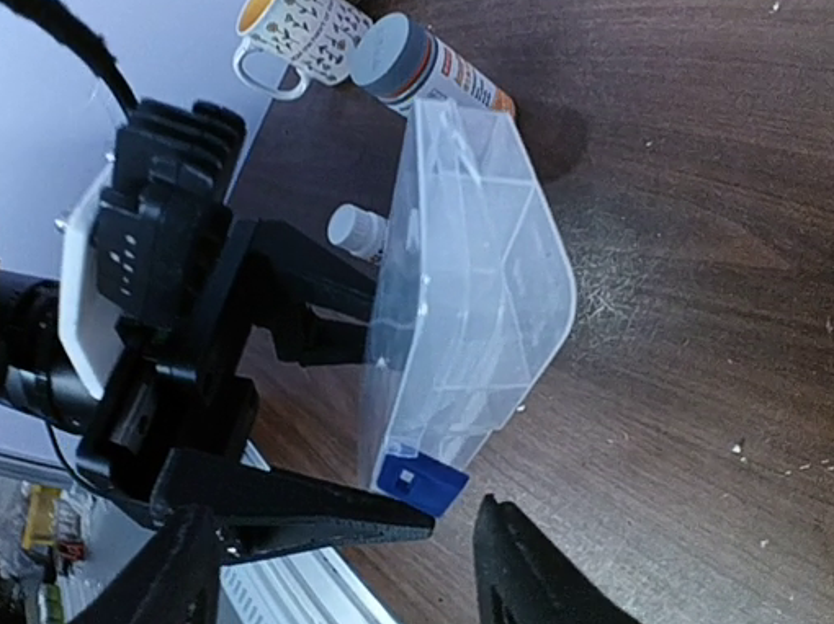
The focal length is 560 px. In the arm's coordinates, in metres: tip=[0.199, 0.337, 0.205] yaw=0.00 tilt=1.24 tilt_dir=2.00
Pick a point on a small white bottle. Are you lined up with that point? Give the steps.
Small white bottle: at (355, 231)
Where the gripper would land if lowered straight down: (681, 515)
Error right in the image ≈ -0.140 m
Error up in the image ≈ 0.207 m
Image right, in the arm's axes = (cos(yaw), sin(yaw)) = (cos(0.00), sin(0.00)) = (1.000, 0.000)
Image up, in the arm's axes = (-sin(yaw), cos(yaw)) = (0.000, 1.000)
Move = error right · image right + error up · image up = -0.140 · (1.000, 0.000) + 0.207 · (0.000, 1.000) = (-0.140, 0.207) m
Goal = tip + move = (0.199, 0.337) + (-0.140, 0.207) = (0.059, 0.544) m
Length of the move = √((-0.140)² + 0.207²) = 0.250 m
Lined up (within 0.02 m)? 0.250 ≥ 0.02, so no
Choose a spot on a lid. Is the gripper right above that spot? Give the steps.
Lid: at (391, 53)
Where the gripper would land if lowered straight down: (681, 515)
Error right in the image ≈ -0.041 m
Error up in the image ≈ 0.251 m
Image right, in the arm's axes = (cos(yaw), sin(yaw)) = (cos(0.00), sin(0.00)) = (1.000, 0.000)
Image up, in the arm's axes = (-sin(yaw), cos(yaw)) = (0.000, 1.000)
Move = error right · image right + error up · image up = -0.041 · (1.000, 0.000) + 0.251 · (0.000, 1.000) = (-0.041, 0.251) m
Goal = tip + move = (0.199, 0.337) + (-0.041, 0.251) = (0.158, 0.588) m
Length of the move = √((-0.041)² + 0.251²) = 0.254 m
Lined up (within 0.02 m)? 0.254 ≥ 0.02, so no
